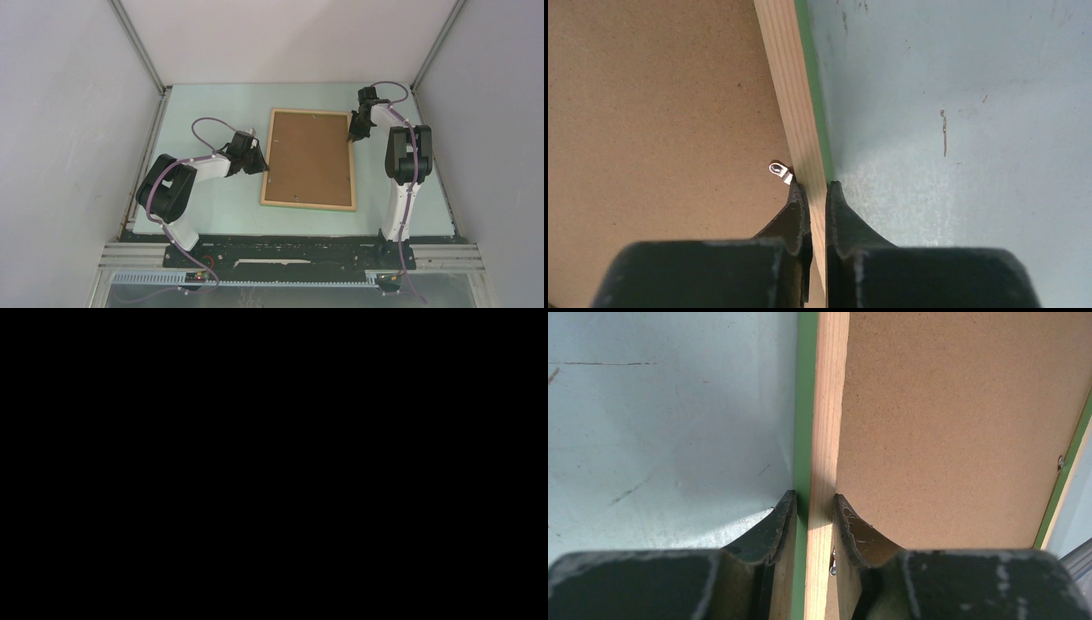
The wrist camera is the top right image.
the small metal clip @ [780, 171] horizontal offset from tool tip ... left: 2 centimetres
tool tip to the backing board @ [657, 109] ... 10 centimetres
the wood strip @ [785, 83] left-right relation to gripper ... left
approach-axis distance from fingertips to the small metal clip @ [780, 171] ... 1 centimetre
